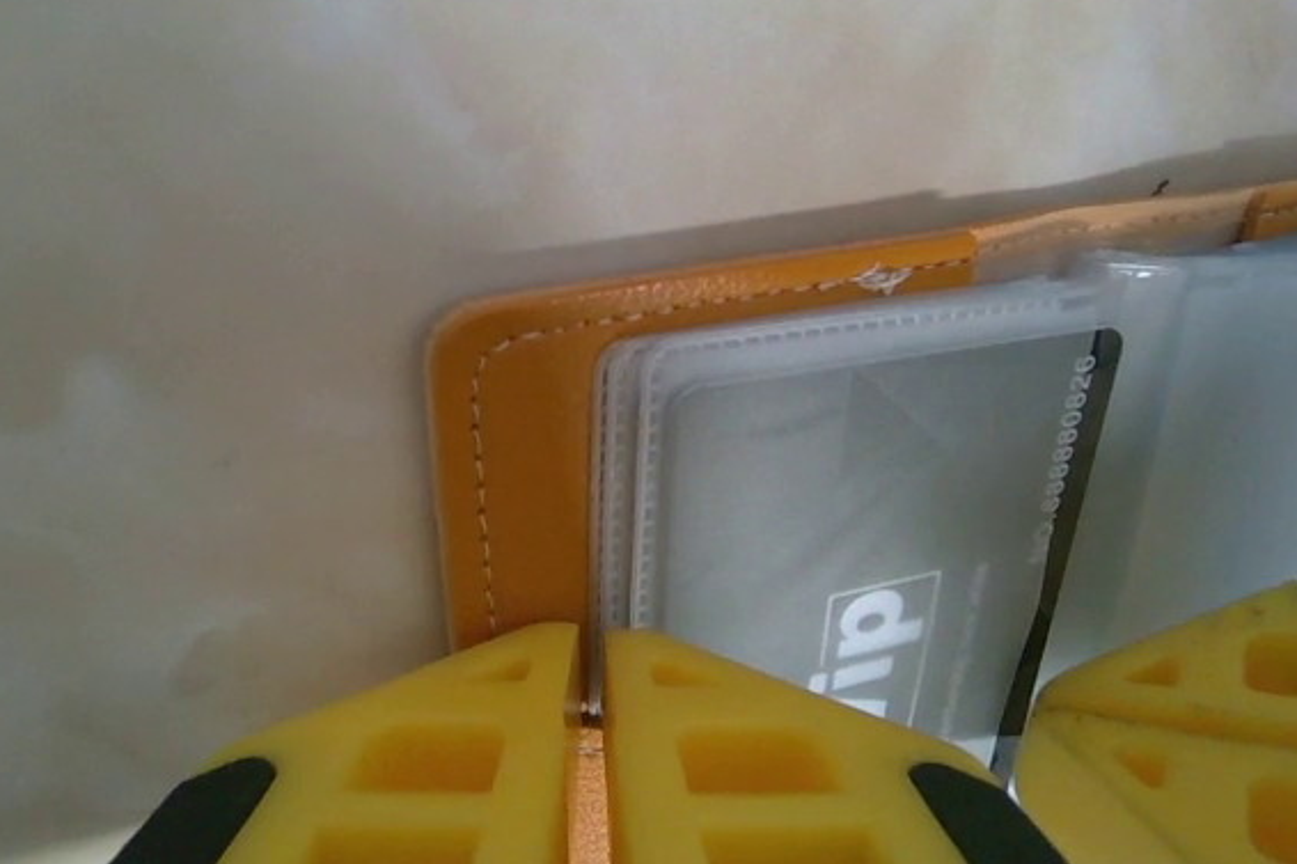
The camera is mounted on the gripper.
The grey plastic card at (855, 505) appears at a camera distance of 0.10 metres.
